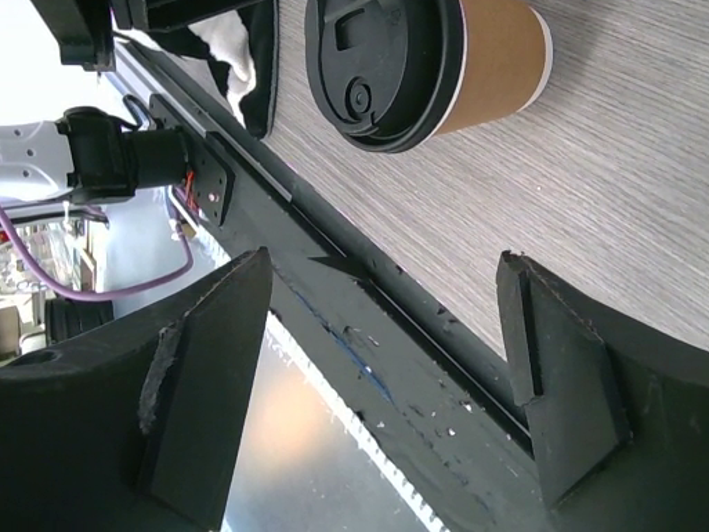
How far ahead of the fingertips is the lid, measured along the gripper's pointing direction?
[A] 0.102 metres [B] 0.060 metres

A

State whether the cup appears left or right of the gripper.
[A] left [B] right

B

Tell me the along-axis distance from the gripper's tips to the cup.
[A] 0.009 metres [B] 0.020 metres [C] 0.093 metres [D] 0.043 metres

C

